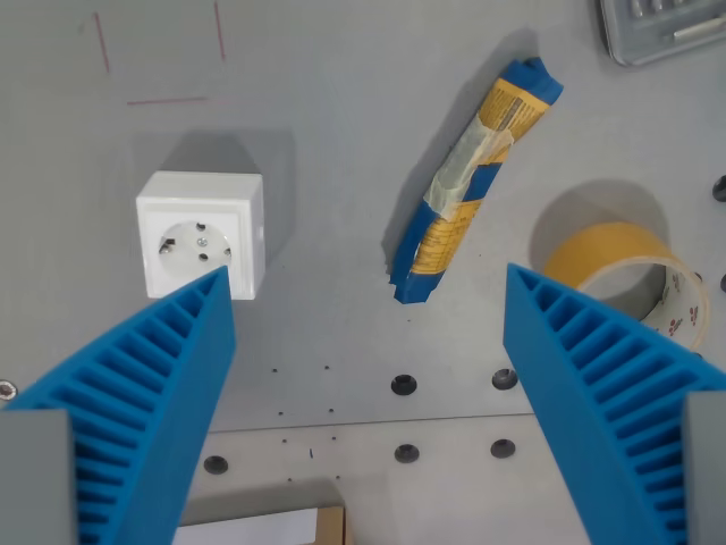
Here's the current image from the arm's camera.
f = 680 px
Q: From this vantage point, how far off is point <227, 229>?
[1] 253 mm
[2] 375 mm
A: 2
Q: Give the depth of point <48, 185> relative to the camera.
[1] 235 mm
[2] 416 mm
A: 2
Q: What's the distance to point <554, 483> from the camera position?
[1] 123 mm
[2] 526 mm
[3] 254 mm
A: 2
